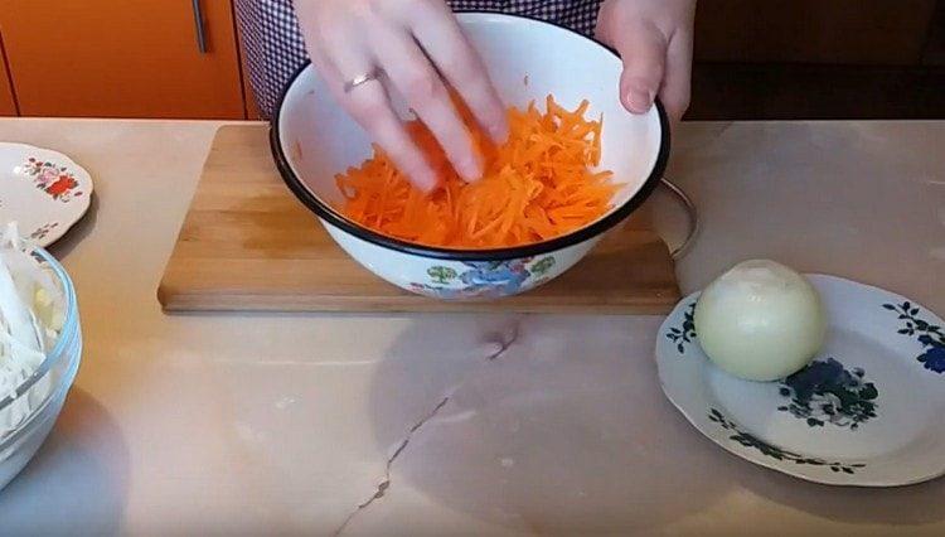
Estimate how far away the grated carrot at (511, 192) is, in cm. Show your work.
Opposite edges: (336, 181), (612, 176)
Physical span ~ 19.7 cm
Span in pixels = sqrt((612 - 336)**2 + (181 - 176)**2) = 276 px
Focal length ~ 1090 px
Distance from the camera = focal length * physical span / span in pixels = 1090 * 19.7 / 276 = 77.8 cm
